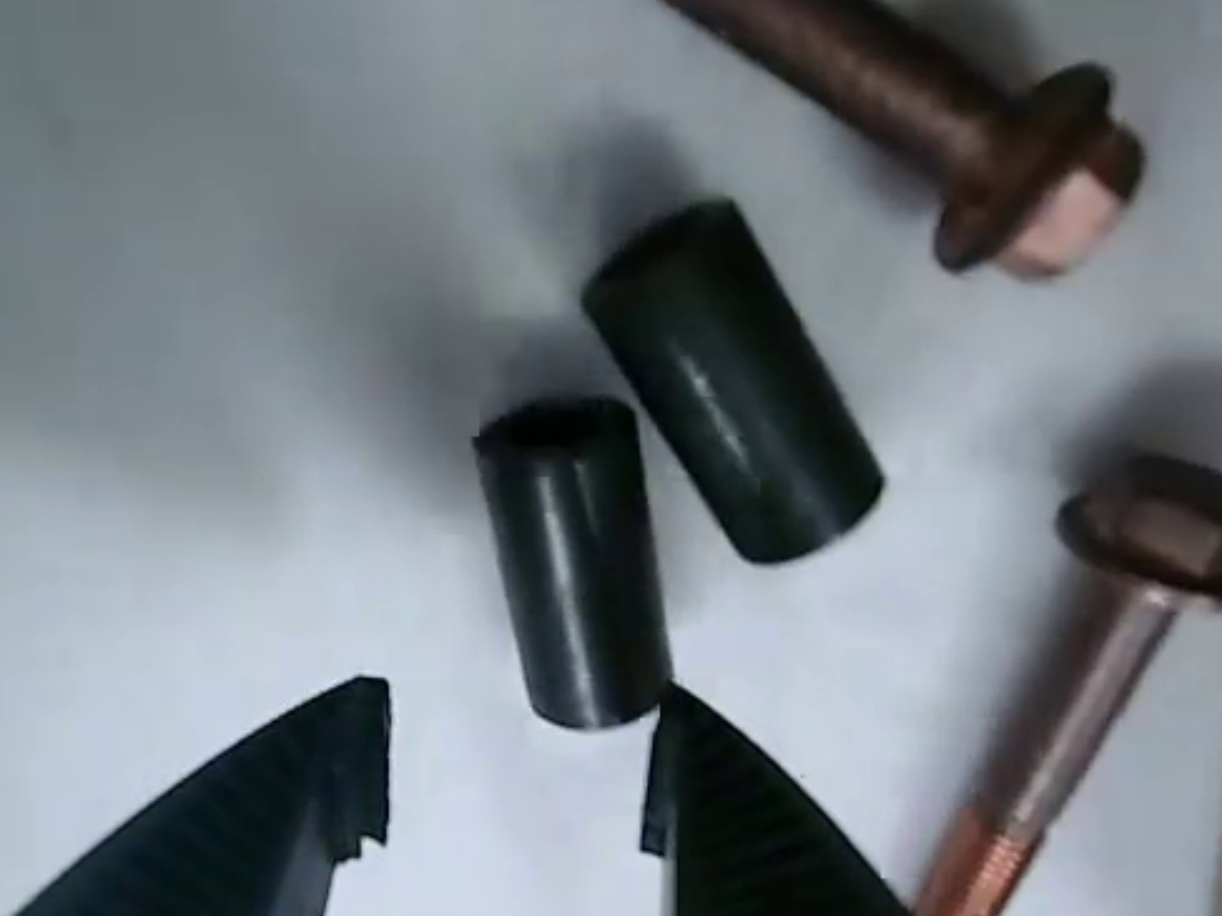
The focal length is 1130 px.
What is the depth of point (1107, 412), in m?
0.126
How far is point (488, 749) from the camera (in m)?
0.153
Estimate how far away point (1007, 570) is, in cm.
13.5
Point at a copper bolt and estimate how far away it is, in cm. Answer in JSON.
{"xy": [884, 79], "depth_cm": 10.4}
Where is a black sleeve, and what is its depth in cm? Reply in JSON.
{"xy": [570, 560], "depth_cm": 12.1}
